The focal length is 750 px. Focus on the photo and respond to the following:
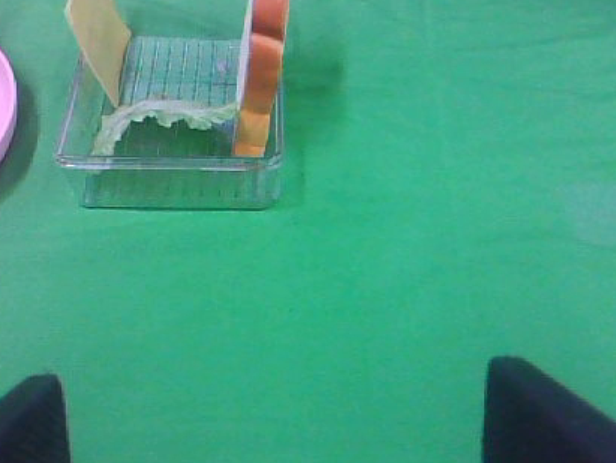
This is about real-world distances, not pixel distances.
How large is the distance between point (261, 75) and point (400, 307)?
154 mm

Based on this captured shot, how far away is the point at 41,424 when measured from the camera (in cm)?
10.4

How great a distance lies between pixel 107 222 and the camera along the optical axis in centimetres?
44.6

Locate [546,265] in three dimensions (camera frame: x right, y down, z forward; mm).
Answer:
(138, 20, 446)

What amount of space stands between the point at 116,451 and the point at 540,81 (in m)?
0.390

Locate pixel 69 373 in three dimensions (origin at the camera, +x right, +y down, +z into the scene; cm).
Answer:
(-12.3, 7.3, 38.2)

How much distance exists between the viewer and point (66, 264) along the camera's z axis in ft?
1.396

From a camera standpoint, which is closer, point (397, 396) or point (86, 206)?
point (397, 396)

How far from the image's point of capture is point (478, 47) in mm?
577

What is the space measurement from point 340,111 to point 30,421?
441 millimetres

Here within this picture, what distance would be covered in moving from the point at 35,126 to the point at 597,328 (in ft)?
1.213

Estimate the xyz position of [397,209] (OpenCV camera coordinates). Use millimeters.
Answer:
(56, -14, 467)

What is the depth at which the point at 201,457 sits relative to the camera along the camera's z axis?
35.8 cm

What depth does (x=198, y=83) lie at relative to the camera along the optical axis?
1.750ft

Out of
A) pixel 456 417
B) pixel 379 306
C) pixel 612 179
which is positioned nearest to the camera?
pixel 456 417

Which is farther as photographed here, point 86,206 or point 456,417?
point 86,206

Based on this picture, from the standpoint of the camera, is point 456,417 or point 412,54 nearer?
point 456,417

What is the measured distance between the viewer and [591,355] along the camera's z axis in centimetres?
40.9

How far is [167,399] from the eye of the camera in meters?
0.376

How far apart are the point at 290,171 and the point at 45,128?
16.8cm

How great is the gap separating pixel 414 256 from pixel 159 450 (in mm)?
182

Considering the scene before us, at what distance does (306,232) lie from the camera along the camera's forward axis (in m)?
0.451

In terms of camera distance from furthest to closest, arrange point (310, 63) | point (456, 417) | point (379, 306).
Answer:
point (310, 63) > point (379, 306) > point (456, 417)
